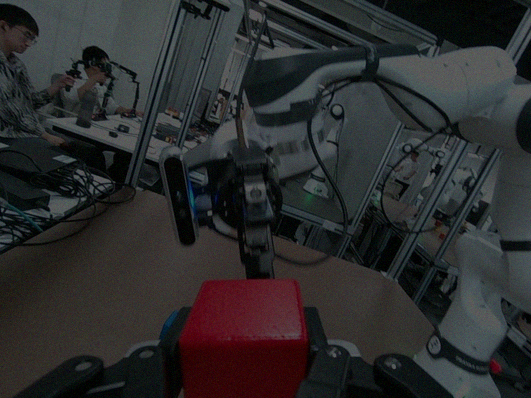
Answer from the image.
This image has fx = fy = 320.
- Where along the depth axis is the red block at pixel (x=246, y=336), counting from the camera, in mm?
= 123
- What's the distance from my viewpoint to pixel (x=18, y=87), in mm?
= 1652
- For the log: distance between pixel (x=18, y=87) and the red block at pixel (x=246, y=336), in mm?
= 2099
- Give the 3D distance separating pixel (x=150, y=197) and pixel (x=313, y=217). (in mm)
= 1103
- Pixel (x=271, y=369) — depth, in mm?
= 123
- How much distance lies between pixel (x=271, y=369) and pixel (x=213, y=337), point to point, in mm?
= 26
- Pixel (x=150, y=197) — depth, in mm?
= 1245
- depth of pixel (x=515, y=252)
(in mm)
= 571
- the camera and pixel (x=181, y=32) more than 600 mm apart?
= yes
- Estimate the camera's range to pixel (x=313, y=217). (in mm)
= 2052
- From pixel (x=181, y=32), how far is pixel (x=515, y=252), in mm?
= 1178
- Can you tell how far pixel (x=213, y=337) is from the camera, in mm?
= 122
